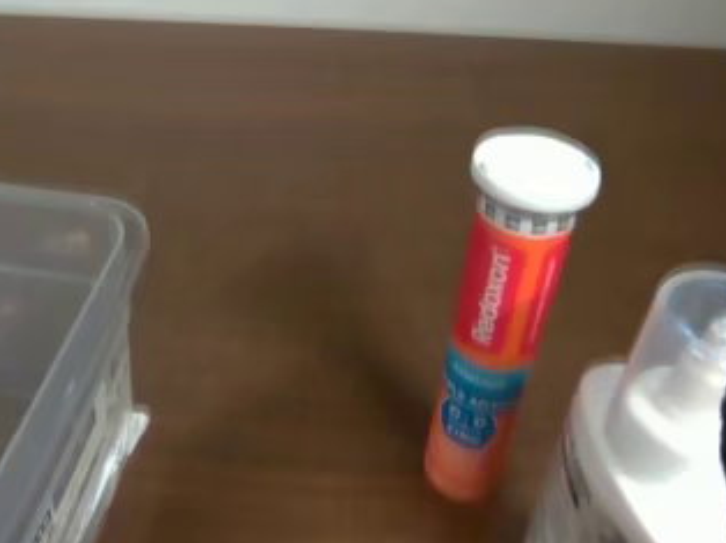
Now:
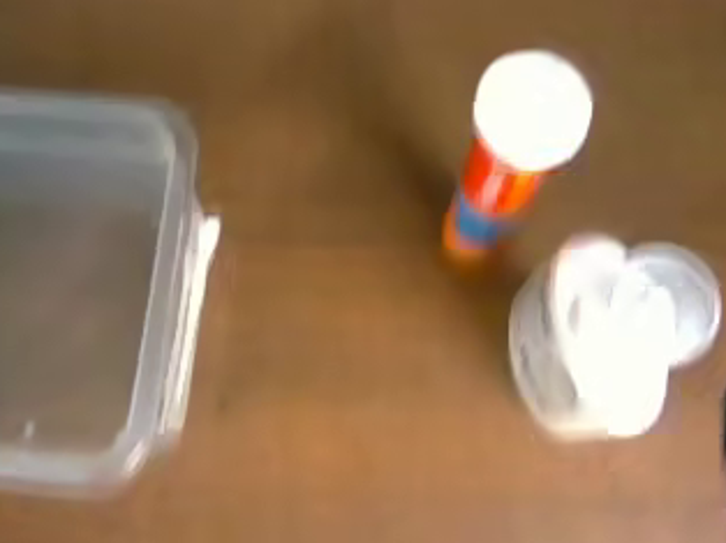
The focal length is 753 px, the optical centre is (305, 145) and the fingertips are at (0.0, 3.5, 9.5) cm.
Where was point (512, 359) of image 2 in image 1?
out of view
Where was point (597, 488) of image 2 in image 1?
out of view
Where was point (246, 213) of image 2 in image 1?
[184, 424]
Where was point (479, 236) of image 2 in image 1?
[474, 418]
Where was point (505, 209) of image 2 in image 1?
[507, 342]
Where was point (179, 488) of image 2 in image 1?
out of view
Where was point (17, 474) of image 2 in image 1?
out of view
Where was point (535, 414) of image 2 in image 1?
out of view
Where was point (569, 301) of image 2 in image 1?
[605, 404]
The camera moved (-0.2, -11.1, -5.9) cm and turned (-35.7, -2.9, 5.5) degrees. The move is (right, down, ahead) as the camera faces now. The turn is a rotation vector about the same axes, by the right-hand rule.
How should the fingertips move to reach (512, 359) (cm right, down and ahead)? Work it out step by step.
Match in image 1: out of view, so can't triangulate
Depth by eye ≈ 32.1 cm
Right of the camera = (x - centre x) · depth / focal length = (512 - 305) · 32.1 / 753 = 8.8 cm
Down from the camera = (y - centre y) · depth / focal length = (359 - 145) · 32.1 / 753 = 9.1 cm
From the fingertips = (right, down, depth) - fingertips = (8.8, 9.1, 32.1) - (0.0, 3.5, 9.5) = (8.8, 5.6, 22.6) cm
Between the fingers? no
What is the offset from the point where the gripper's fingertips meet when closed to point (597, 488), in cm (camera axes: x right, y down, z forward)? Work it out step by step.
Match in image 1: out of view, so can't triangulate
Depth by eye ≈ 30.9 cm
Right of the camera ≈ 12.1 cm
Down from the camera ≈ 14.3 cm
From the fingertips = (right, down, depth) - fingertips = (12.1, 14.3, 30.9) - (0.0, 3.5, 9.5) = (12.1, 10.8, 21.4) cm
Between the fingers? no
